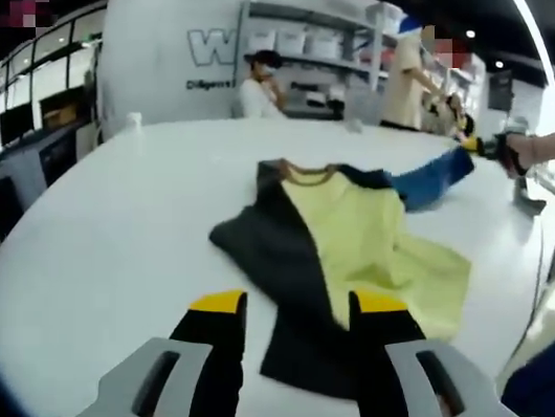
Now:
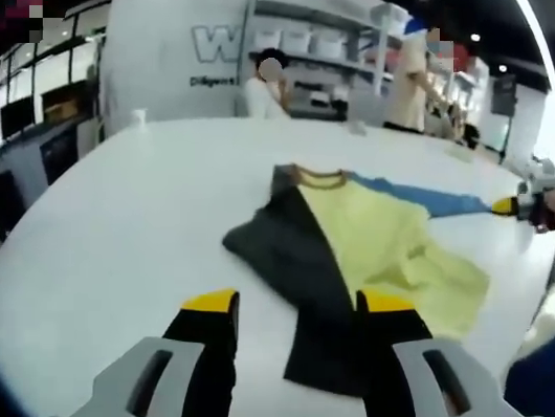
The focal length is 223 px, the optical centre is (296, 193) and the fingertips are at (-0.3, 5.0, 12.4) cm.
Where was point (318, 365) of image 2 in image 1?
[305, 364]
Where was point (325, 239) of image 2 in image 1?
[308, 234]
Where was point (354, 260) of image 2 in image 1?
[336, 256]
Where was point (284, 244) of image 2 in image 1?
[268, 240]
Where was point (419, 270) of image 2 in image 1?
[403, 265]
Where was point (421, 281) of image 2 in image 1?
[406, 276]
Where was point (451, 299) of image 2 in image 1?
[436, 293]
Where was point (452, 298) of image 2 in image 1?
[437, 292]
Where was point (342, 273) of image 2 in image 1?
[324, 269]
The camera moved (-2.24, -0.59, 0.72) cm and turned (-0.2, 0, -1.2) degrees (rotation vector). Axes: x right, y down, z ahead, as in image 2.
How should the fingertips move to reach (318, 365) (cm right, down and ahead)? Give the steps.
In image 1: (305, 364)
Lens distortion: too large to triangulate
Depth by eye ~ 14.8 cm
Right of the camera ~ 1.9 cm
Down from the camera ~ 14.6 cm
Offset = (right, down, depth) - fingertips = (1.9, 14.6, 14.8) - (-0.3, 5.0, 12.4) = (2.2, 9.6, 2.4) cm
Between the fingers? no
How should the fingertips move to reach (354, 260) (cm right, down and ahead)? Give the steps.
In image 1: (336, 256)
Lens distortion: too large to triangulate
Depth by eye ~ 26.3 cm
Right of the camera ~ 7.3 cm
Down from the camera ~ 8.3 cm
Offset = (right, down, depth) - fingertips = (7.3, 8.3, 26.3) - (-0.3, 5.0, 12.4) = (7.6, 3.3, 13.9) cm
Between the fingers? no
